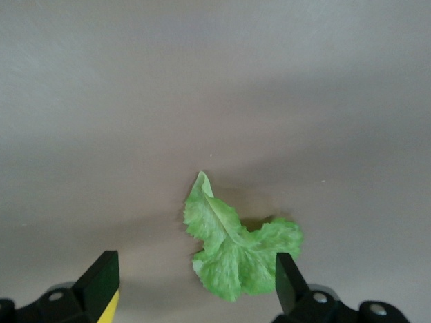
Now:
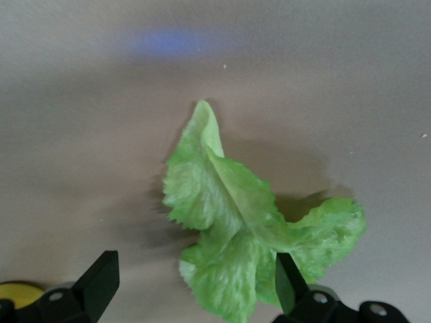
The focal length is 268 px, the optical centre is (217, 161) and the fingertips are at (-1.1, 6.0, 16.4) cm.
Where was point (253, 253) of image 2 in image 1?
[235, 254]
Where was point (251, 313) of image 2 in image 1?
[237, 295]
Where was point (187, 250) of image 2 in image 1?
[197, 254]
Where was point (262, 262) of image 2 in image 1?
[242, 260]
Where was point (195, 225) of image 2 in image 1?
[200, 236]
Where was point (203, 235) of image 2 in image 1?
[205, 242]
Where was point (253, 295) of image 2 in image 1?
[237, 281]
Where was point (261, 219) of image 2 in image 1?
[234, 229]
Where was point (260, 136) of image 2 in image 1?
[232, 186]
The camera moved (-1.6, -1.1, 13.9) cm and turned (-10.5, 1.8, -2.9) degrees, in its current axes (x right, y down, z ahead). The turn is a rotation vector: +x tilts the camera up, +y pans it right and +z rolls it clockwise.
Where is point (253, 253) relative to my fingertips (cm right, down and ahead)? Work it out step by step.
Same point in image 1: (235, 254)
Lens distortion: small
Corrected for the turn = (235, 254) rotated by (10.5, -1.8, 2.9) degrees = (223, 202)
Shift in y = 202 - 253 = -51 px
Pixels from centre = 202 - 161 = 41 px
Depth = (focal length * move down - pixels from centre * move ahead) / shift = (268 * (-1.1) - 41 * 13.9) / (-51) = (-294.8 - 569.9) / (-51) = -864.7 / (-51) = 17.0 cm
Right of the camera = (x - centre x) * depth / focal length = (253 - 217) * 17.0 / 268 = 2.3 cm
Down from the camera = (y - centre y) * depth / focal length = (253 - 161) * 17.0 / 268 = 5.8 cm
Offset = (right, down, depth) - fingertips = (2.3, 5.8, 17.0) - (-1.1, 6.0, 16.4) = (3.4, -0.2, 0.6) cm
Would the fingertips close on that exact spot? maybe
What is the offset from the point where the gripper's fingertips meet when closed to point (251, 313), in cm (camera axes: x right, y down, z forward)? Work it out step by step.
Same point in image 1: (237, 295)
Lens distortion: small
Corrected for the turn = (237, 295) rotated by (10.5, -1.8, 2.9) degrees = (222, 239)
Shift in y = 239 - 313 = -74 px
Pixels from centre = 239 - 161 = 78 px
Depth = (focal length * move down - pixels from centre * move ahead) / shift = (268 * (-1.1) - 78 * 13.9) / (-74) = (-294.8 - 1084.2) / (-74) = -1379 / (-74) = 18.6 cm
Right of the camera ~ 2.4 cm
Down from the camera ~ 10.7 cm
Offset = (right, down, depth) - fingertips = (2.4, 10.7, 18.6) - (-1.1, 6.0, 16.4) = (3.5, 4.7, 2.2) cm
Would the fingertips close on that exact spot? no
